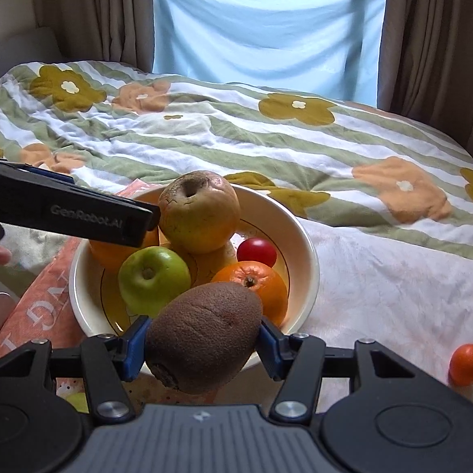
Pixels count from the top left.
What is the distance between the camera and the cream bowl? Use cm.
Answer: That's 24.1 centimetres.
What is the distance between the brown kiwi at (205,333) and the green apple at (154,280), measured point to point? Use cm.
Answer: About 9.6 centimetres apart.
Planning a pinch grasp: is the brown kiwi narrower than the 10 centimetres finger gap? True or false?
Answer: true
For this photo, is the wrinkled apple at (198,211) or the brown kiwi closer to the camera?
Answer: The brown kiwi is closer.
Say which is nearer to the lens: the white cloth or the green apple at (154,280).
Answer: Closer: the green apple
